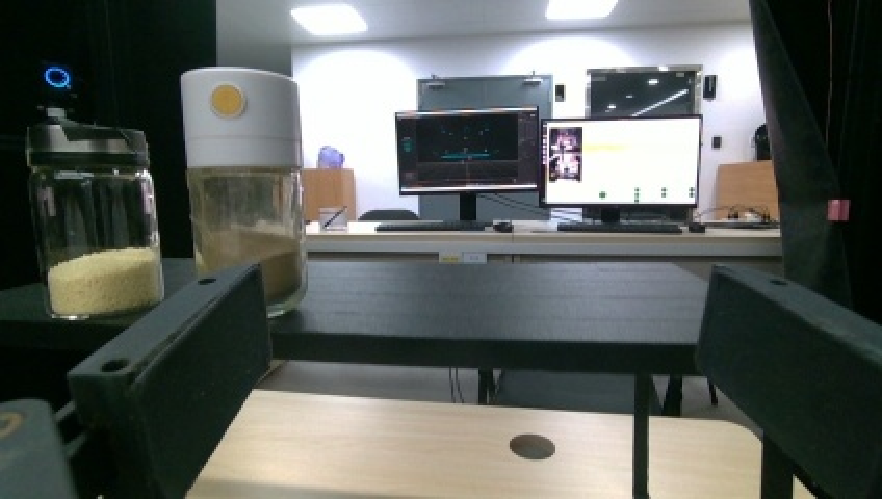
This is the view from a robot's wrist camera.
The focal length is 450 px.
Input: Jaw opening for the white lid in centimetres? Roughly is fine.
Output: Around 5 centimetres.
